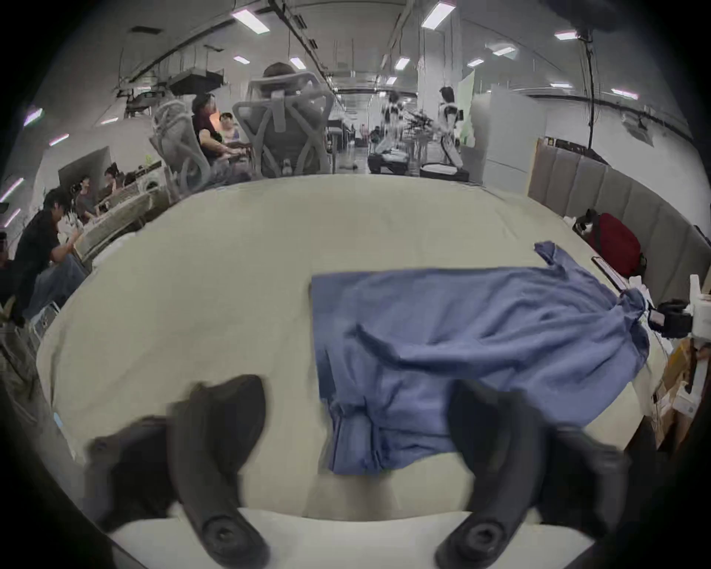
**Which is closer to the camera if you compare the point at column 332, row 229 and the point at column 373, row 347?**
Looks like the point at column 373, row 347.

**In the actual world, the point at column 433, row 140 is how far from the point at column 425, row 165, in centimeters?**
About 67.6 cm apart.

**Quick check: how far is the point at column 373, row 347 from the point at column 332, row 229, in centimeters?**
Somewhere around 28.5 cm.

**Along the viewing direction, how far away is the point at column 425, row 165, in centimeters?**
Estimated at 262.9 cm.

**Work out how much farther the point at column 388, row 123 lies from the camera than the point at column 451, row 358 does. Report lengths in centimeters.**
265.5 cm more distance.

